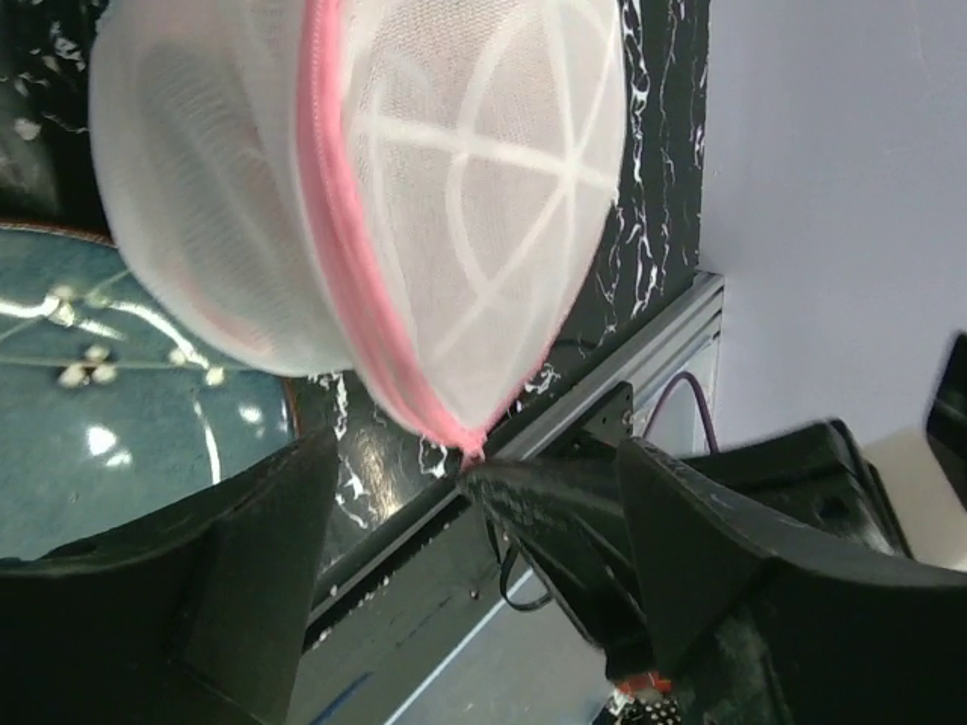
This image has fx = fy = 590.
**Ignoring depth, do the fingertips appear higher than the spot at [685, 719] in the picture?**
Yes

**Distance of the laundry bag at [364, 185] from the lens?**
About 12.2 centimeters

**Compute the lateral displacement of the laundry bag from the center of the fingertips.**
2.3 centimeters left

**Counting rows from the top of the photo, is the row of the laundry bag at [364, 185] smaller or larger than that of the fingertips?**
Smaller

